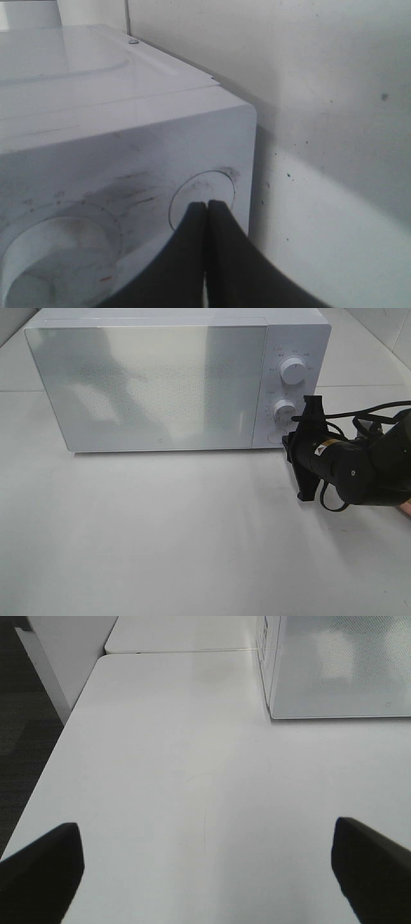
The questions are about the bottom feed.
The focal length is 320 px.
What two moves in the plane at right angles to the fingers would put the TCP in line with the microwave seen at (333, 674)? No need to be exact.
192 mm right, then 20 mm up
Advance the TCP 190 mm along its approach direction: would it remain short of the microwave seen at (333, 674)? Yes or no?
Yes
